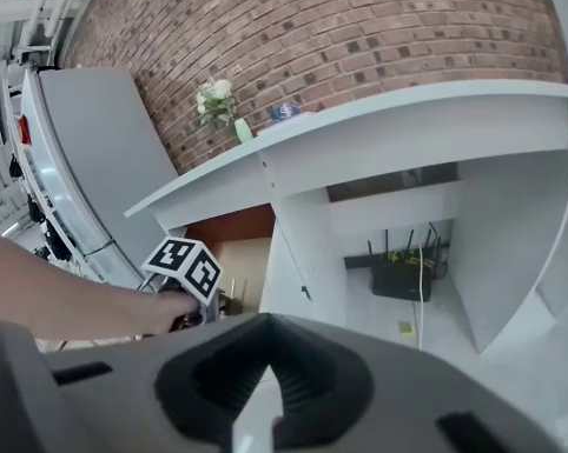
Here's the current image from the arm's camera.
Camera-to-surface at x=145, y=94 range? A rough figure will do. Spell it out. sixty-eight centimetres
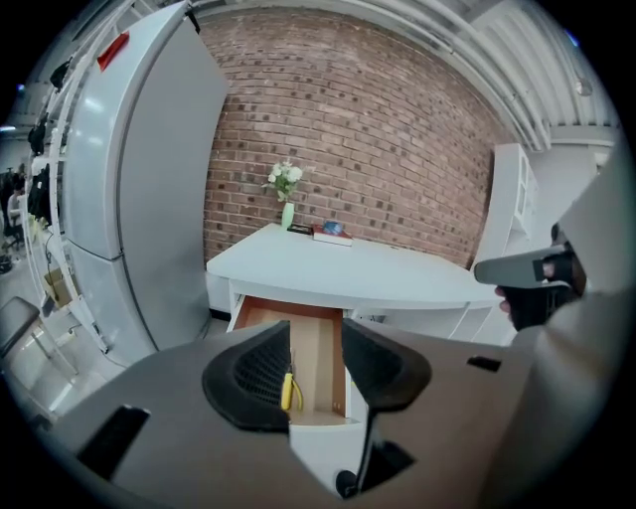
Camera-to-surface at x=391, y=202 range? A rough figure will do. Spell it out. eighty-two centimetres
